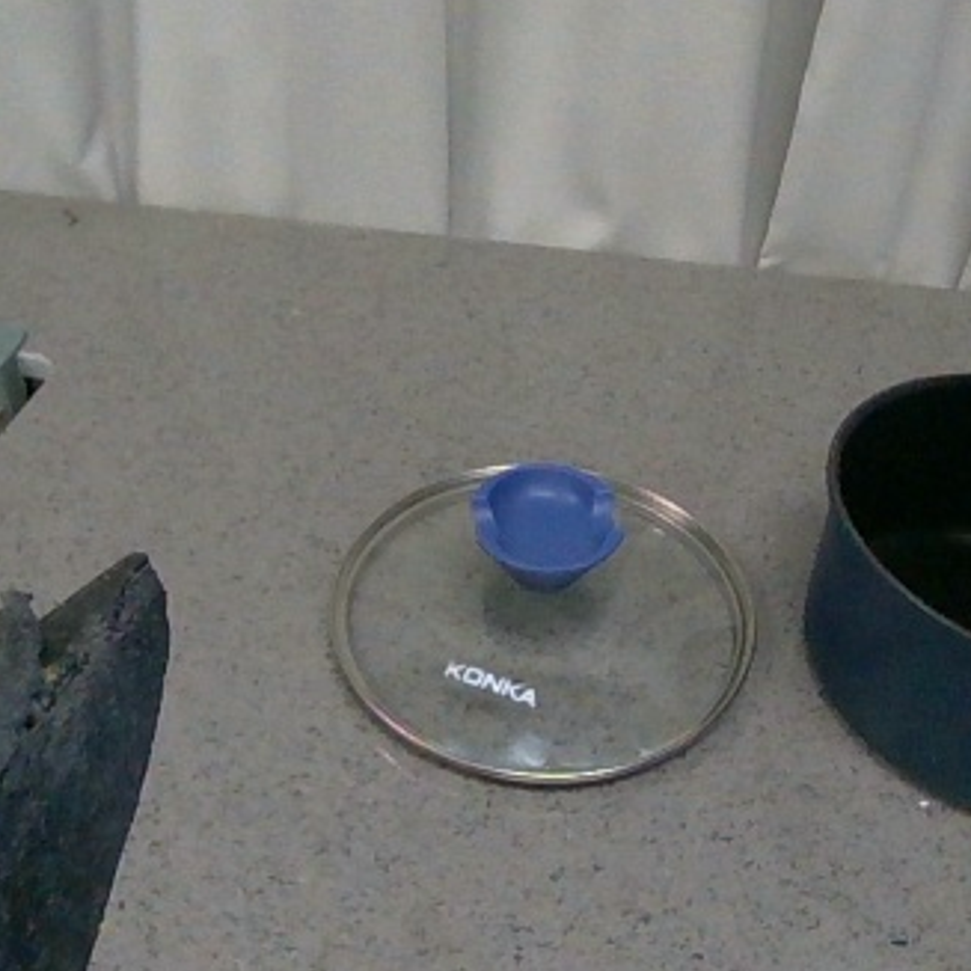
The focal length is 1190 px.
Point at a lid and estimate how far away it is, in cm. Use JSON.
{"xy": [553, 678], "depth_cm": 45.3}
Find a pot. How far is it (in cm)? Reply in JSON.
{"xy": [942, 515], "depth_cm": 51.9}
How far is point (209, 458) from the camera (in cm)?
55.8
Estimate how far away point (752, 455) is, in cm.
58.3
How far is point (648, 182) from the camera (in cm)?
71.7
